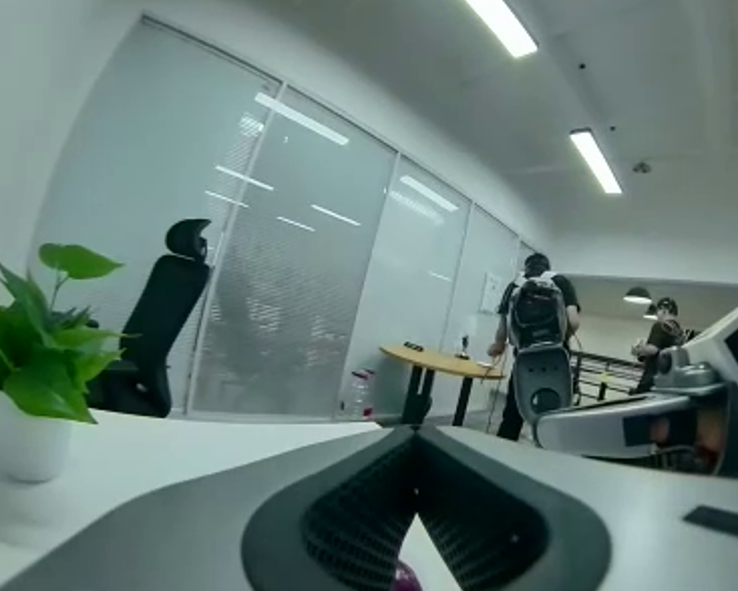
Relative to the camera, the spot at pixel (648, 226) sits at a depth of 2.95m.
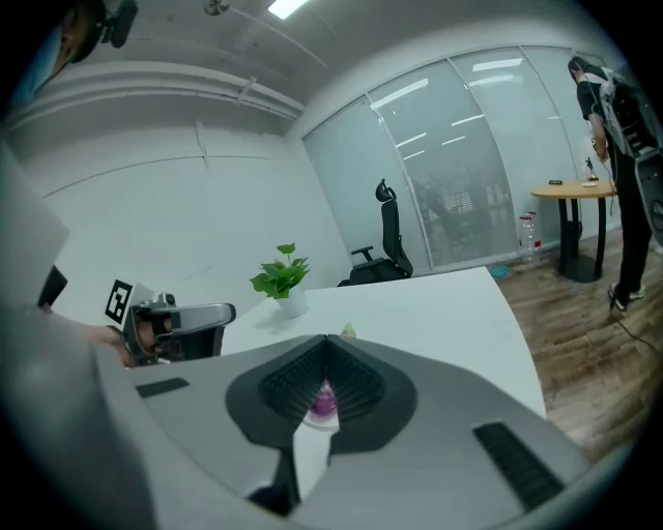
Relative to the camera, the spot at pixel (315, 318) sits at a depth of 0.44m.
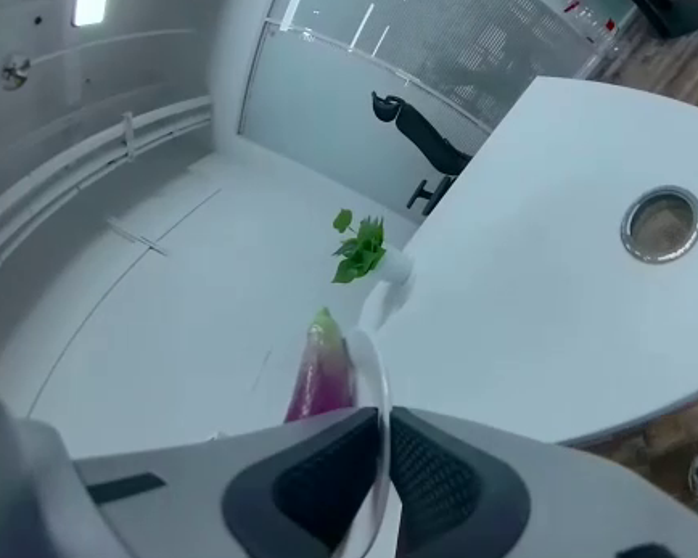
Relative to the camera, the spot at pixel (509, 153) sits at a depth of 0.36m.
